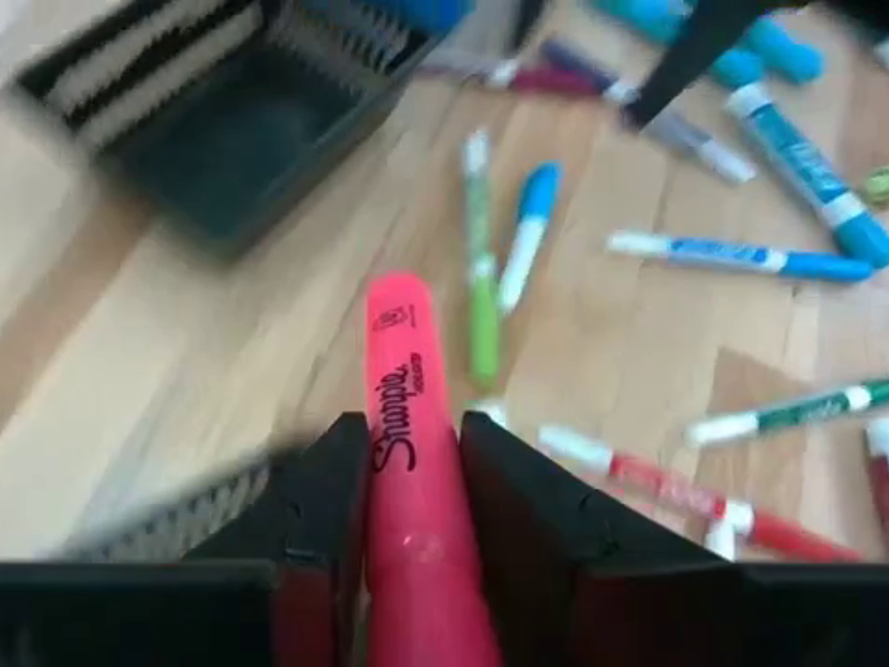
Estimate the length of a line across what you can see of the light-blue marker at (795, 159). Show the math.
Physical span ≈ 12.1 cm
Edges: (739, 90), (884, 266)
Apparent span = √((884 - 739)² + (266 - 90)²) = 228 px
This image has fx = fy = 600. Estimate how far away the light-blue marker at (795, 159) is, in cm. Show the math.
Distance from the camera = focal length × physical span / apparent span = 600 × 12.1 / 228 = 31.8 cm
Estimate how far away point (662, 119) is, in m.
0.33
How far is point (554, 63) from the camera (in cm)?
34.3
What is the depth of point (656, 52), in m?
0.36
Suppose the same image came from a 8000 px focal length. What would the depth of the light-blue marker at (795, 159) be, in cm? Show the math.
Distance from the camera = focal length × physical span / apparent span = 8000 × 12.1 / 228 = 424.6 cm
